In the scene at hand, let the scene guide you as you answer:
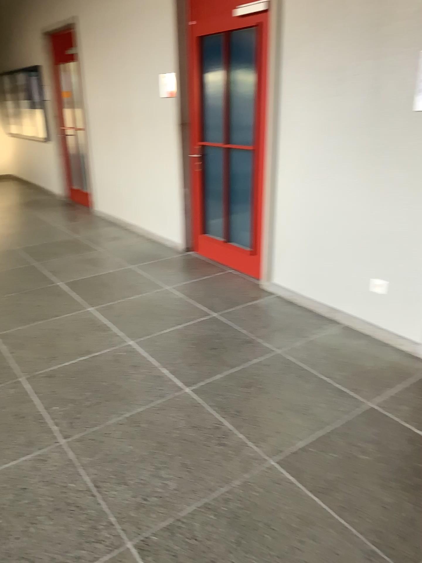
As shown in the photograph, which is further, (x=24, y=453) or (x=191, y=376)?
(x=191, y=376)

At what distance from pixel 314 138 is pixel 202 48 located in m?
1.58

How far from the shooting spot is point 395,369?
2725mm

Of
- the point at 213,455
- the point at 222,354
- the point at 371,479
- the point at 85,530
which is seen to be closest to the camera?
the point at 85,530

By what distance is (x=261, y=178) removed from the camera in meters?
3.80

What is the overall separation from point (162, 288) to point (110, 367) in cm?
128

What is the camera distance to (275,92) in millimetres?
3492

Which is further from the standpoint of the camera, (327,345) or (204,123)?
(204,123)

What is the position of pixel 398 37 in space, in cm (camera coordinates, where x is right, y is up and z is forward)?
(102, 133, 259)

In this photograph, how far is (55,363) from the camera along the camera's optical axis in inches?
112

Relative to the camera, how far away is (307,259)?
139 inches

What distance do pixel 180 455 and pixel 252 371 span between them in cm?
78

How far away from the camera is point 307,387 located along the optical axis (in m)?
2.57

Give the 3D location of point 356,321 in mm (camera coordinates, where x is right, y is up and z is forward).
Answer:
(992, -284, 3230)

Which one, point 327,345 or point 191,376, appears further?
point 327,345

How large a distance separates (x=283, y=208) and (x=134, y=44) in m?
2.59

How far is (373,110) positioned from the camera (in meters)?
2.80

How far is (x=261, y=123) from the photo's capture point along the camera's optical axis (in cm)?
365

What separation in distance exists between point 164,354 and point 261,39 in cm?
238

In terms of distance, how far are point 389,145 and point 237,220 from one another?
5.54ft

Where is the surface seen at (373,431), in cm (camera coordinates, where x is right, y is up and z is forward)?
(77, -72, 222)

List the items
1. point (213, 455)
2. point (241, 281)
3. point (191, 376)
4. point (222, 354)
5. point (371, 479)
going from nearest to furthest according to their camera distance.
point (371, 479)
point (213, 455)
point (191, 376)
point (222, 354)
point (241, 281)

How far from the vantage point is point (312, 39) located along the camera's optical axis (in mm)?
3053
